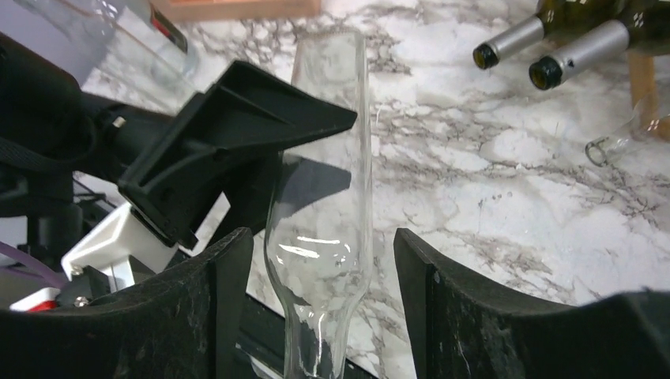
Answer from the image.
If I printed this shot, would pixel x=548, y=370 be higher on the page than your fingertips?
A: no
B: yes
A
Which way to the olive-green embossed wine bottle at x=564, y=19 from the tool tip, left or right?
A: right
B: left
A
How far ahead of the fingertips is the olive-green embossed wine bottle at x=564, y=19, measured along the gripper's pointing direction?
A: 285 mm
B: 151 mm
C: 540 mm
A
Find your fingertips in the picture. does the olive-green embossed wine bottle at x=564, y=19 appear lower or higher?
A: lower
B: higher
B
